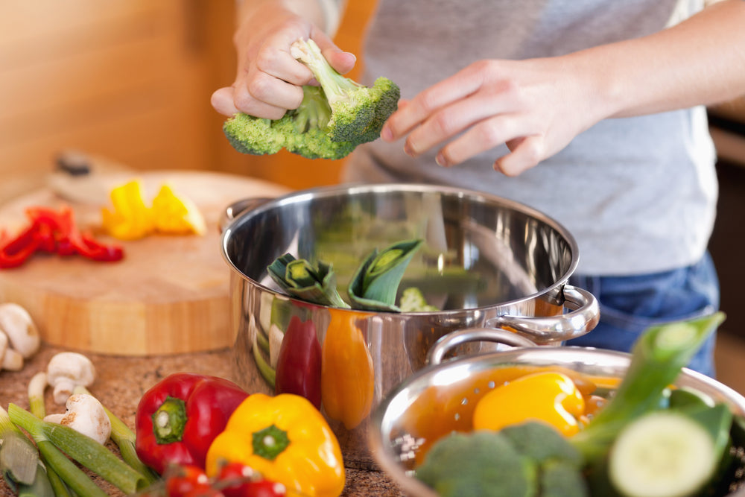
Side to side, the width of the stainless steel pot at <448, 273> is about 25.8 cm.
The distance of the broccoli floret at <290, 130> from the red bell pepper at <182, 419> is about 22.1 cm.
